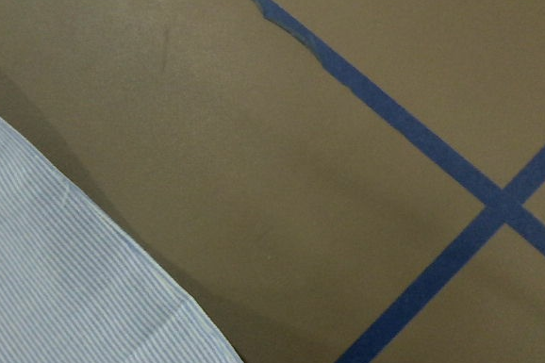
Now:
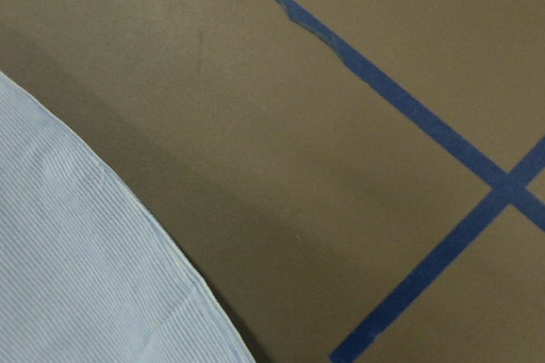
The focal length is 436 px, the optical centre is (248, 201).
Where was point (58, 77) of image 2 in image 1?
[7, 76]
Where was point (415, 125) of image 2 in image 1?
[400, 135]
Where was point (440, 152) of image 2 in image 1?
[429, 164]
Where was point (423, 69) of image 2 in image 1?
[409, 73]
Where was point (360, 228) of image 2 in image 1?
[340, 248]
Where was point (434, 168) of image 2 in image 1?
[421, 182]
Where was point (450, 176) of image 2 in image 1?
[439, 191]
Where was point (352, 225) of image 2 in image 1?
[330, 245]
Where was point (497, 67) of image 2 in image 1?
[489, 73]
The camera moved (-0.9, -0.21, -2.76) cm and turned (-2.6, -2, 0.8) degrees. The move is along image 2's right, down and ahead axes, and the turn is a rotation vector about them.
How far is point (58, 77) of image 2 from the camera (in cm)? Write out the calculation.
Same point in image 1: (7, 76)
Lens distortion: small
With the camera's turn undone = (7, 76) rotated by (2.6, 2, -0.8) degrees = (22, 60)
Parallax in x = 22 − 58 = -36 px
Pixels from centre = 22 − 248 = -226 px
Depth = (focal length × move right − pixels from centre × move ahead) ÷ parallax = (436 × (-0.9) − (-226) × (-2.76)) ÷ (-36) = (-392.4 − 623.76) ÷ (-36) = -1016.16 ÷ (-36) = 28.2 cm
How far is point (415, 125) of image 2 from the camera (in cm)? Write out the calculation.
Same point in image 1: (400, 135)
Lens distortion: small
With the camera's turn undone = (400, 135) rotated by (2.6, 2, -0.8) degrees = (418, 111)
Parallax in y = 111 − 125 = -14 px
Pixels from centre = 111 − 201 = -90 px
Depth = (focal length × move down − pixels from centre × move ahead) ÷ parallax = (436 × (-0.21) − (-90) × (-2.76)) ÷ (-14) = (-91.56 − 248.4) ÷ (-14) = -339.96 ÷ (-14) = 24.3 cm
